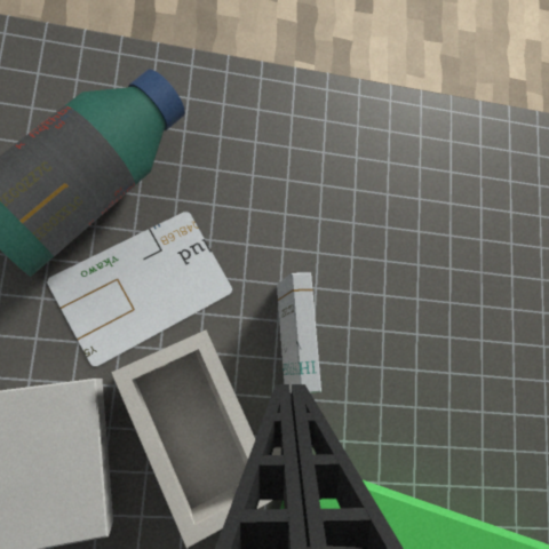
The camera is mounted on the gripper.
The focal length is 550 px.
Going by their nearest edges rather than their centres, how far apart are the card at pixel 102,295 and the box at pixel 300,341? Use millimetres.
26 mm

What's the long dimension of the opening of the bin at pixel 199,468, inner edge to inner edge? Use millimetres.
72 mm

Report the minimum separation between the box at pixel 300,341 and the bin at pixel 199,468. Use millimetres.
30 mm

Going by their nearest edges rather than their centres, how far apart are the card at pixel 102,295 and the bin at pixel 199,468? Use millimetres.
8 mm

